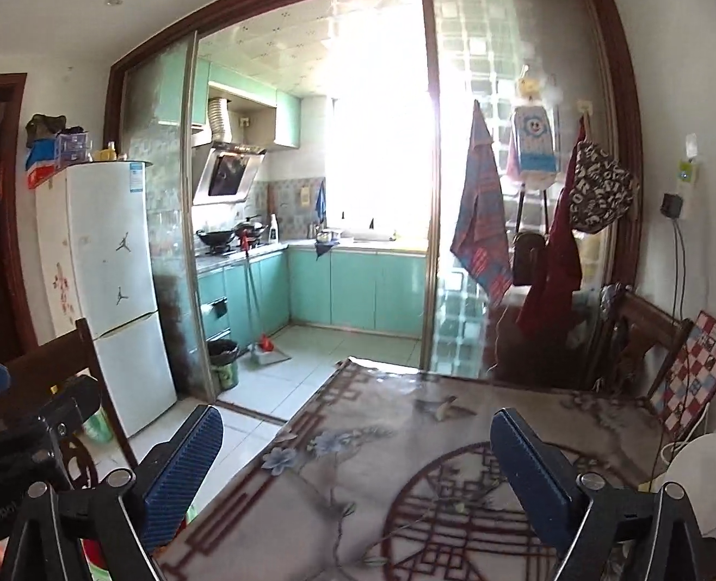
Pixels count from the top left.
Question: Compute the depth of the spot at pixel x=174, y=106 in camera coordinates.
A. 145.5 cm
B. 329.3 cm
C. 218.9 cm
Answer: A. 145.5 cm

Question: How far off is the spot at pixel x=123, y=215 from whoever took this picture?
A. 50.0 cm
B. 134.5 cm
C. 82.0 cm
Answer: B. 134.5 cm

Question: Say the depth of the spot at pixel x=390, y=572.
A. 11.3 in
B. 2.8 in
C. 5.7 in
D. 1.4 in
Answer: A. 11.3 in

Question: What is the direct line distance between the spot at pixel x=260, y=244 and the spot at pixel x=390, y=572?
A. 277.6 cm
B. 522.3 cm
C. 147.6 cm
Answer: A. 277.6 cm

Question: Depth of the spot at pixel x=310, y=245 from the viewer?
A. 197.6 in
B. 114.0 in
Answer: B. 114.0 in

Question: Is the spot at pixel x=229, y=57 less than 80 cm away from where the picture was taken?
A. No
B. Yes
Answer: A. No

